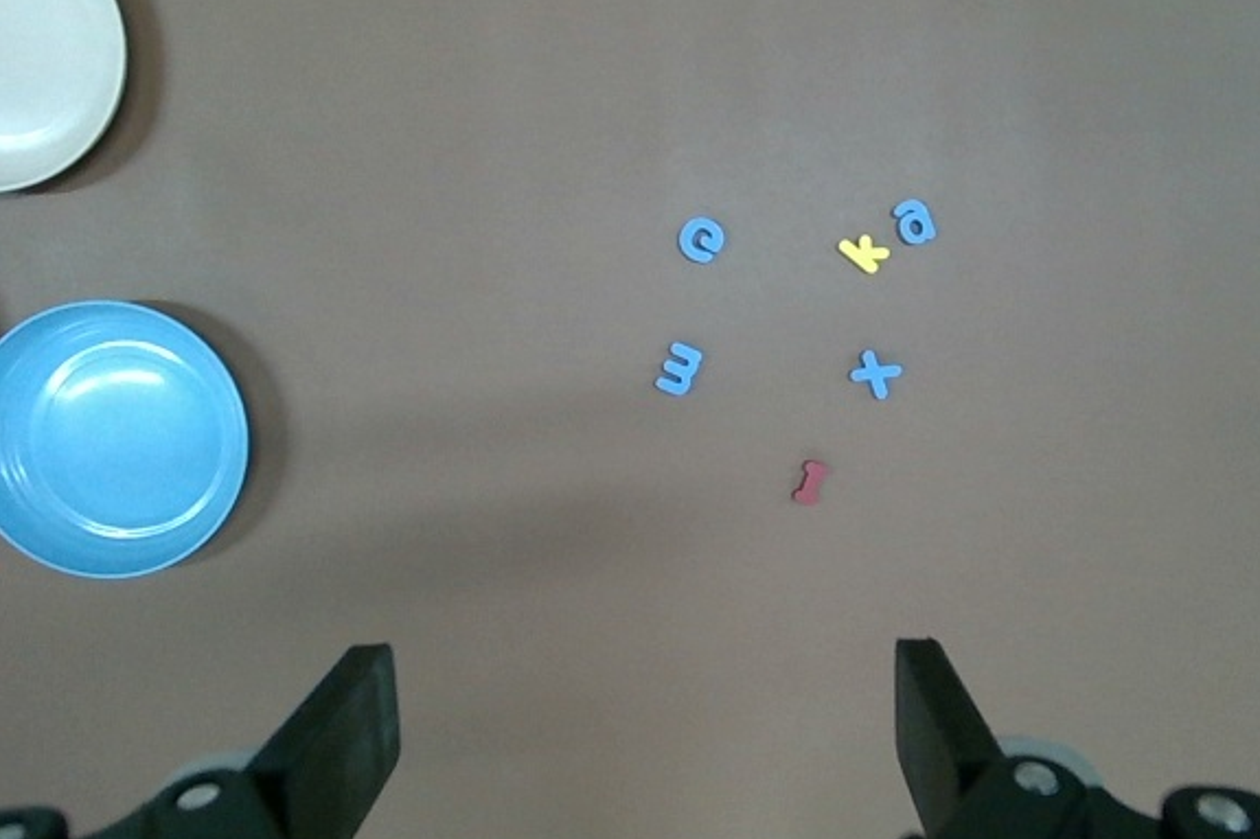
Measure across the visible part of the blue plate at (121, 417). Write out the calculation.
Actual span ≈ 19.7 cm
Opposite edges: (123, 303), (123, 577)
Apparent span = 577 - 303 = 274 px
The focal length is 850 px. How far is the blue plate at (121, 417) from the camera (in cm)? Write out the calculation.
Distance from the camera = focal length * actual span / apparent span = 850 * 19.7 / 274 = 61.1 cm
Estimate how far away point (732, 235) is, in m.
0.625
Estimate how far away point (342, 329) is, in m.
0.620
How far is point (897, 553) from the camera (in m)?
0.645
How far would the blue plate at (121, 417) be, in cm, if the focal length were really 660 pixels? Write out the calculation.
Distance from the camera = focal length * actual span / apparent span = 660 * 19.7 / 274 = 47.5 cm
